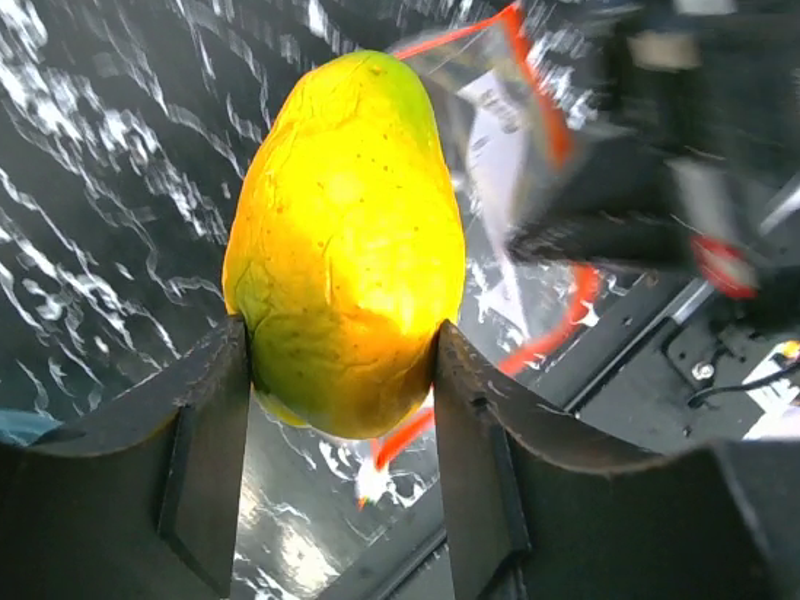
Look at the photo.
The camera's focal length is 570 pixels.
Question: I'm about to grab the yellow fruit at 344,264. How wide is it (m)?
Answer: About 0.058 m

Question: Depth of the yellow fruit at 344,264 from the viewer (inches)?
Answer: About 4.8 in

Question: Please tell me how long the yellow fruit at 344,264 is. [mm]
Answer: About 99 mm

